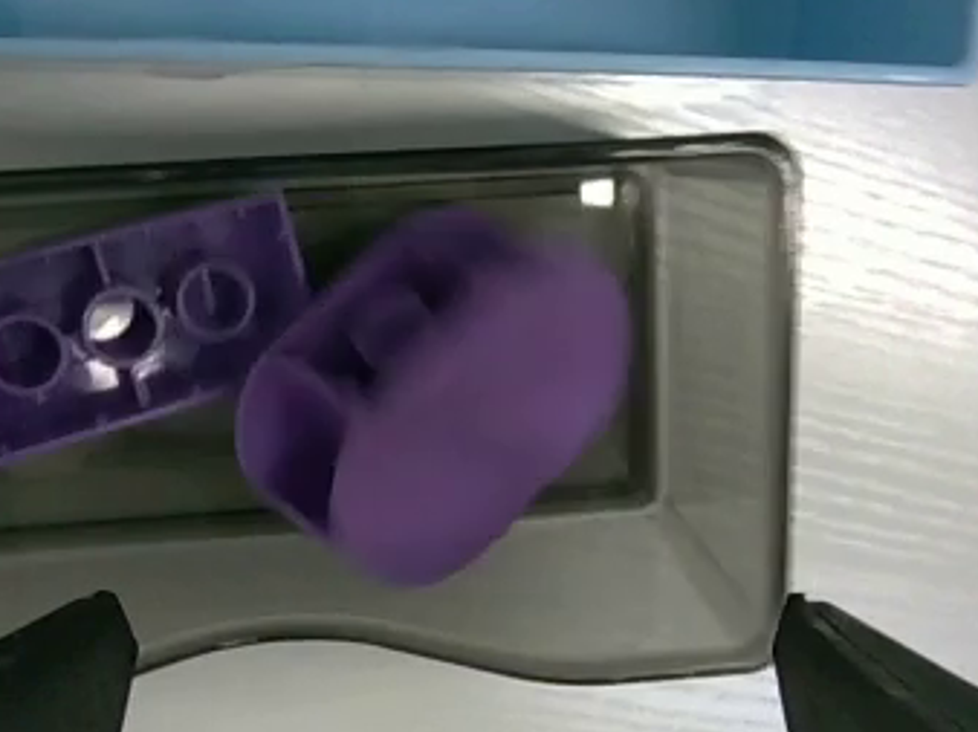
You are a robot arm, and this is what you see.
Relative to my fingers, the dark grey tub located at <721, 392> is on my right.
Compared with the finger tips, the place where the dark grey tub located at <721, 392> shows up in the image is higher.
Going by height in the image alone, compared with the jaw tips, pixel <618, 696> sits lower.
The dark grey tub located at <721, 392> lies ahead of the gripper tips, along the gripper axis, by 77 millimeters.
